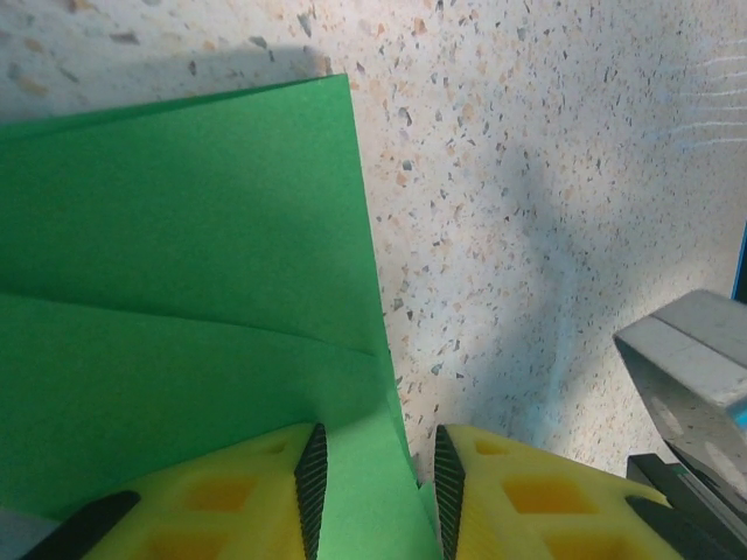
Operator: In the picture from the camera on the wrist, what's the up/down difference between the green paper located at [114, 396] and the gripper's direction line (millimetres)? Count up as positive.
Robot: 28
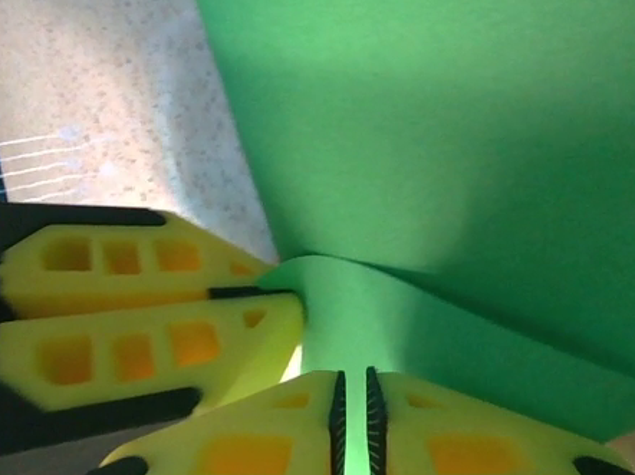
Operator: In the picture from the camera on the wrist, what's the up/down difference between the green paper located at [469, 40] and the gripper's direction line (millimetres)? Positive means up.
Robot: 56
